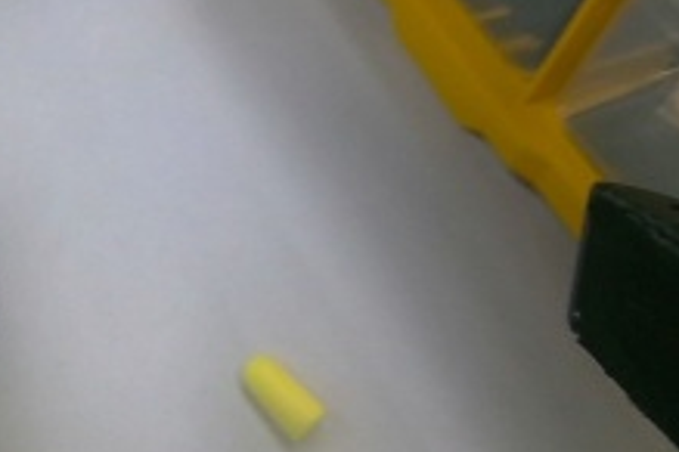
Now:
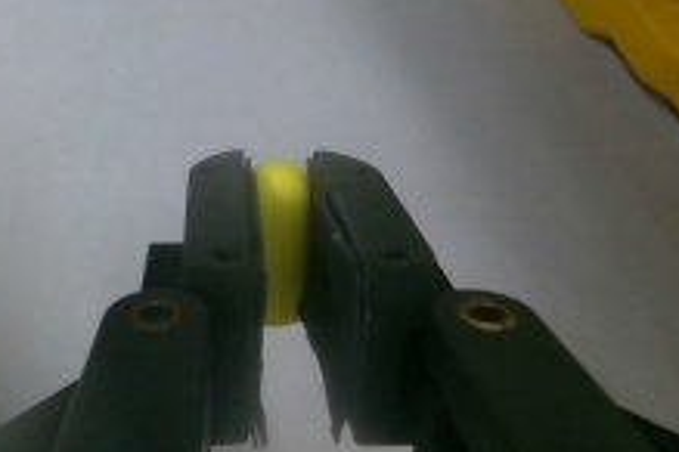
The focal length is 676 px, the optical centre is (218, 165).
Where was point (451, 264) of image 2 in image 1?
[360, 334]
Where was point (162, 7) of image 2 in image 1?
[103, 119]
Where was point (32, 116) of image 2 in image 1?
out of view
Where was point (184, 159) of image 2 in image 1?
[125, 252]
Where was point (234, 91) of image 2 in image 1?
[167, 190]
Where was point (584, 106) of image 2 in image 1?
[466, 191]
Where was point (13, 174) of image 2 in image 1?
out of view
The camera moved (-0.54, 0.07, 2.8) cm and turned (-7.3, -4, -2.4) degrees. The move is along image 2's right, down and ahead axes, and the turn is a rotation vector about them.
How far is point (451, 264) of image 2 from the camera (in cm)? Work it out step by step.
Same point in image 1: (360, 334)
Lens distortion: small
Without the rotation = (360, 334) rotated by (7.3, 4, 2.4) degrees = (401, 254)
Shift in x = 401 - 451 = -50 px
Pixels from centre = 401 - 218 = 183 px
Depth = (focal length * move right - pixels from centre * move ahead) / shift = (676 * (-0.54) - 183 * 2.8) / (-50) = (-365.04 - 512.4) / (-50) = -877.44 / (-50) = 17.5 cm
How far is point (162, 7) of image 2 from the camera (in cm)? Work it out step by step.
Same point in image 1: (103, 119)
Lens distortion: small
Without the rotation = (103, 119) rotated by (7.3, 4, 2.4) degrees = (153, 28)
Shift in y = 28 - 7 = 21 px
Pixels from centre = 28 - 165 = -137 px
Depth = (focal length * move down - pixels from centre * move ahead) / shift = (676 * 0.07 - (-137) * 2.8) / 21 = (47.32 - (-383.6)) / 21 = 430.92 / 21 = 20.5 cm
